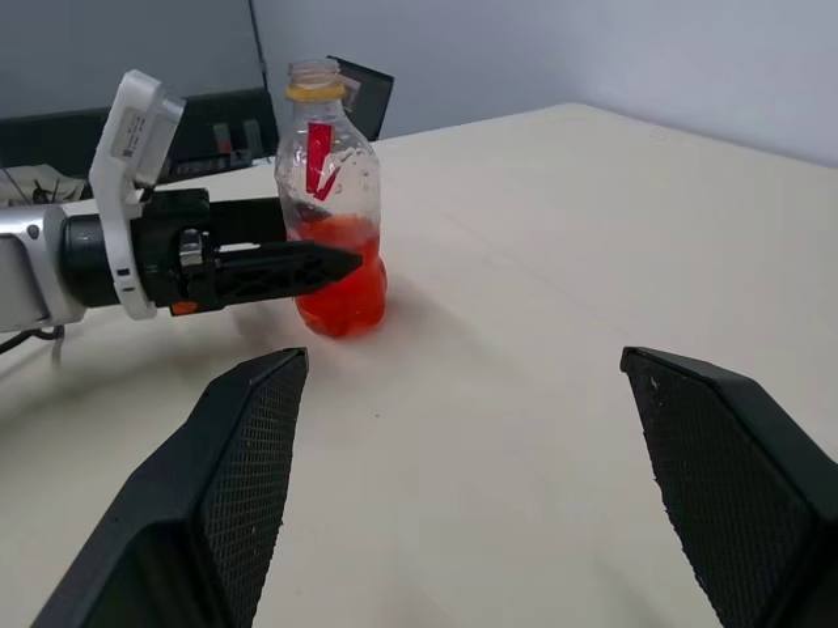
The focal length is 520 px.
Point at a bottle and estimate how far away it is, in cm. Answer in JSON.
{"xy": [327, 162], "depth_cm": 26.0}
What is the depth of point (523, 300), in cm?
34.9
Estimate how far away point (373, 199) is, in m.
0.285
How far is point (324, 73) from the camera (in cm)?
25.5
